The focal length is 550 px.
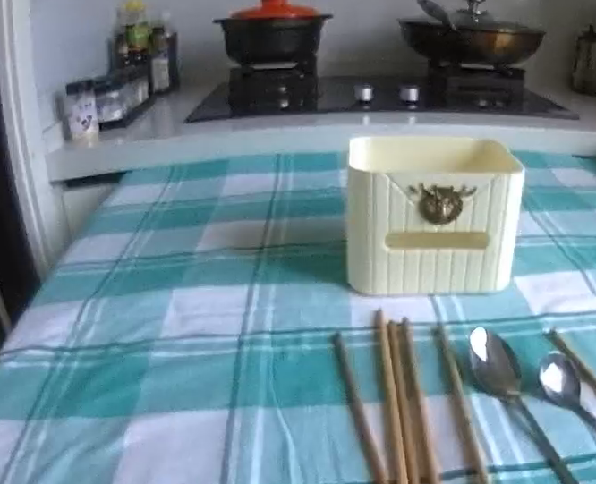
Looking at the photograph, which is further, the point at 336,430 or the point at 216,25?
the point at 216,25

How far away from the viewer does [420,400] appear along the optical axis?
382 mm

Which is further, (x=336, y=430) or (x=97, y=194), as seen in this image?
(x=97, y=194)

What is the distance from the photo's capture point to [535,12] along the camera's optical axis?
1329 millimetres

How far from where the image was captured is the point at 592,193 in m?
0.75

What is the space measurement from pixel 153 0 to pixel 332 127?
77.6cm

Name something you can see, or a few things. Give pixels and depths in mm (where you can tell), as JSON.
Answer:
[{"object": "stove", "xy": [375, 94]}, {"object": "red-lidded pot", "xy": [274, 28], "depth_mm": 1066}, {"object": "wok", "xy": [469, 38], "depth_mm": 1007}, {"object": "cream ribbed utensil holder", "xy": [435, 224], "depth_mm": 486}]

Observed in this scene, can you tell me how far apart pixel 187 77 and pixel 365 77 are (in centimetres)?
47.2

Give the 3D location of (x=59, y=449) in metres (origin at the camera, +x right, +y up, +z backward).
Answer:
(-0.189, -0.143, -0.371)

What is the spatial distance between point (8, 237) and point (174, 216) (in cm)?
39.7

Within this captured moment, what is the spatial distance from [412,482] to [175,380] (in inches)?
8.33

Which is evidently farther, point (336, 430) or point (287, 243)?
point (287, 243)

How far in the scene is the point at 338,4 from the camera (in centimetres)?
135.7

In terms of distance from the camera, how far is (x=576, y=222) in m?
0.67

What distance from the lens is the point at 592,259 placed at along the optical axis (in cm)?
56.2

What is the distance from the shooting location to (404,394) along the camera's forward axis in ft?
1.29

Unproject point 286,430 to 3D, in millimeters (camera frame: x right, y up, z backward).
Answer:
(-11, -131, -373)

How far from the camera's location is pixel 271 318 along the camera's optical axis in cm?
50.4
